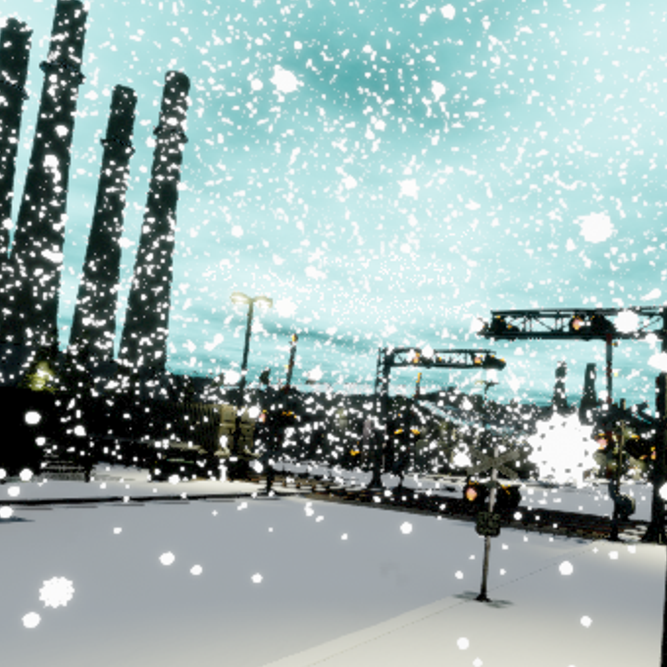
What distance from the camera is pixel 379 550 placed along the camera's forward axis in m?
17.2

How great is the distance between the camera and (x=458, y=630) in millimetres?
8846

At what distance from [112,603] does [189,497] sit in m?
15.7

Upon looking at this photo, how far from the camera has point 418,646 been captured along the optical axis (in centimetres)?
808

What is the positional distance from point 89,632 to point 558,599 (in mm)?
8008

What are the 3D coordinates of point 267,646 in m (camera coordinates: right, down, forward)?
(-0.88, 4.45, 8.69)

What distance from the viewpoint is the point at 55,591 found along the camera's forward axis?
324cm

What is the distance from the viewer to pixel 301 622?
9881 mm

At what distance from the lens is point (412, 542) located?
18.9m

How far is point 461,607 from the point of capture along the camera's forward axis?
33.7 ft

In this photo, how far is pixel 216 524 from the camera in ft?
66.0

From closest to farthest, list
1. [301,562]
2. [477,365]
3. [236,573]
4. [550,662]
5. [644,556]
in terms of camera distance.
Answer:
[550,662] < [236,573] < [301,562] < [644,556] < [477,365]

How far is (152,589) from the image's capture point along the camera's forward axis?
11633mm

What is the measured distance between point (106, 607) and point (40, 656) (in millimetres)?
2306

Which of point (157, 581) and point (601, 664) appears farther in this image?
point (157, 581)

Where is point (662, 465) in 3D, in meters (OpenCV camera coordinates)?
(12.04, 4.90, 20.85)

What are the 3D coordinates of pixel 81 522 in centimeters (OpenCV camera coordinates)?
(-694, 555, 1892)

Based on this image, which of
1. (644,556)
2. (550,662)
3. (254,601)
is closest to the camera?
(550,662)

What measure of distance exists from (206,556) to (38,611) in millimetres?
5282

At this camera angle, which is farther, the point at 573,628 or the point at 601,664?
the point at 573,628

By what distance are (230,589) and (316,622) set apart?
2.57 metres

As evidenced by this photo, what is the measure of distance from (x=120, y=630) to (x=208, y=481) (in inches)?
968
